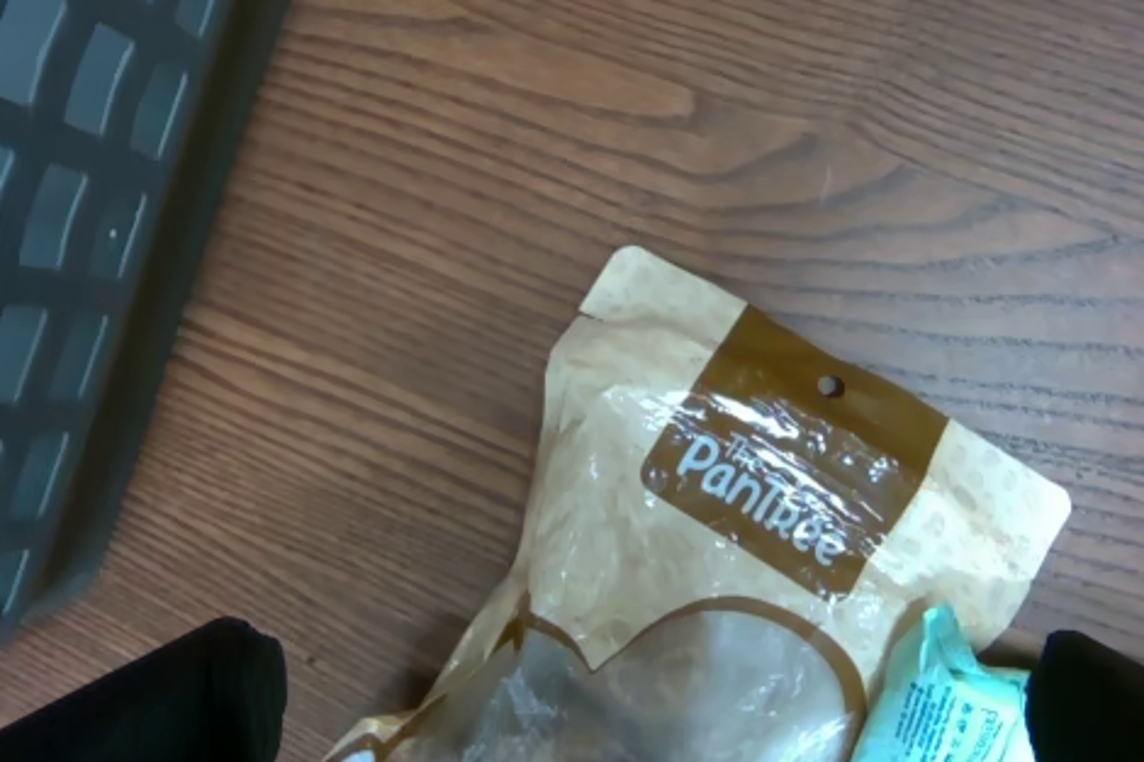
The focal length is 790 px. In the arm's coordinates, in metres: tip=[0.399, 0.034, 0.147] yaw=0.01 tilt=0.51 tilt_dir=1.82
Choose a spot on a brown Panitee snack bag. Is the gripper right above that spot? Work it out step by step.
Brown Panitee snack bag: at (772, 507)
Where the gripper would land: (703, 525)
Offset right in the image ≈ 0.019 m
Offset up in the image ≈ 0.006 m
Image right, in the arm's axes = (cos(yaw), sin(yaw)) = (cos(0.01), sin(0.01)) = (1.000, 0.010)
Image up, in the arm's axes = (-sin(yaw), cos(yaw)) = (-0.010, 1.000)
Move = offset right × image right + offset up × image up = 0.019 × (1.000, 0.010) + 0.006 × (-0.010, 1.000) = (0.019, 0.006) m
Target = tip + move = (0.399, 0.034) + (0.019, 0.006) = (0.418, 0.040) m
Distance to move = √(0.019² + 0.006²) = 0.01992 m
Lined up (within 0.02 m)? 0.01992 < 0.02, so yes
